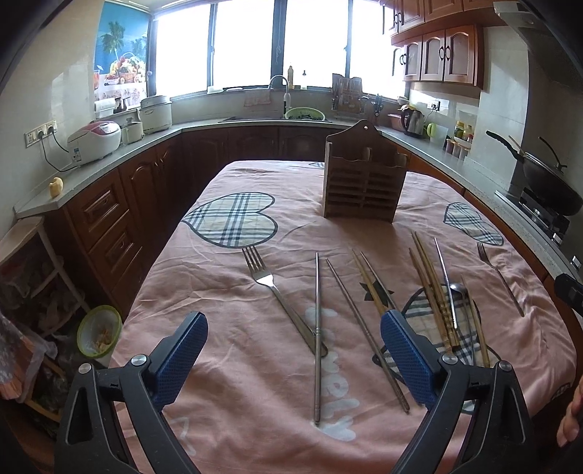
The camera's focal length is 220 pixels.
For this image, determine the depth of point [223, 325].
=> Approximately 10.0 in.
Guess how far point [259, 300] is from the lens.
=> Approximately 11.4 in.
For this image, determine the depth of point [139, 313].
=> Approximately 10.0 in.
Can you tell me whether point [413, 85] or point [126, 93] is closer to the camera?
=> Point [126, 93].
